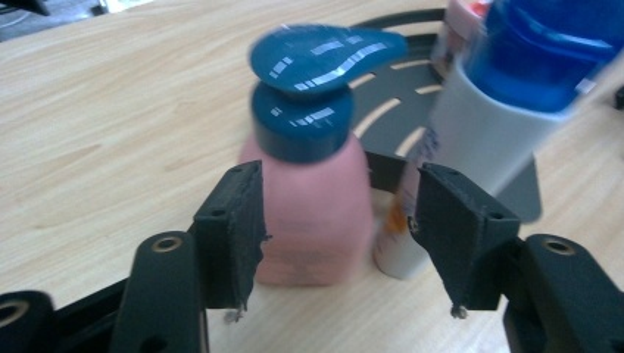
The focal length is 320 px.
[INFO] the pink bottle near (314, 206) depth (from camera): 12.7 centimeters
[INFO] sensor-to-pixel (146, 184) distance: 24.0 centimeters
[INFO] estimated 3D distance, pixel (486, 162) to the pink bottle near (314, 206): 6.4 centimeters
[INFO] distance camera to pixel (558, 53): 7.7 centimeters
